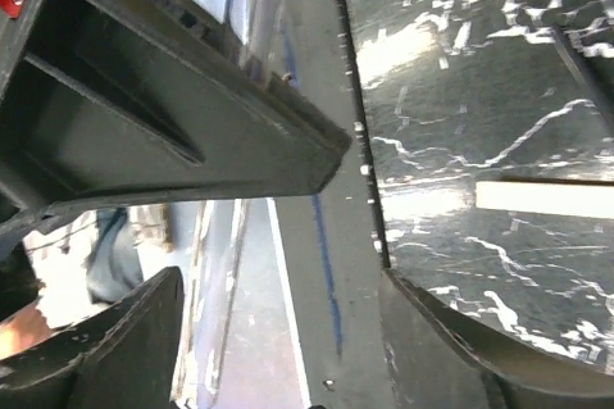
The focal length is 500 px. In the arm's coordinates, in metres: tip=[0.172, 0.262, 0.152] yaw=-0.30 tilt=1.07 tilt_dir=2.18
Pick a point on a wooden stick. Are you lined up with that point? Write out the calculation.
Wooden stick: pixel (604, 201)
Going straight down, the gripper lands at: (534, 204)
Gap right in the image: about 0.028 m
Gap up in the image: about 0.008 m
Image right, in the arm's axes = (cos(yaw), sin(yaw)) = (cos(-0.30), sin(-0.30)) = (0.955, -0.296)
Image up, in the arm's axes = (-sin(yaw), cos(yaw)) = (0.296, 0.955)
Move = gap right * image right + gap up * image up = 0.028 * (0.955, -0.296) + 0.008 * (0.296, 0.955) = (0.029, -0.001) m
New position = tip + move = (0.172, 0.262) + (0.029, -0.001) = (0.201, 0.261) m
Distance to move = sqrt(0.029^2 + (-0.001)^2) = 0.029 m
Lined up (within 0.02 m)? 0.029 >= 0.02, so no
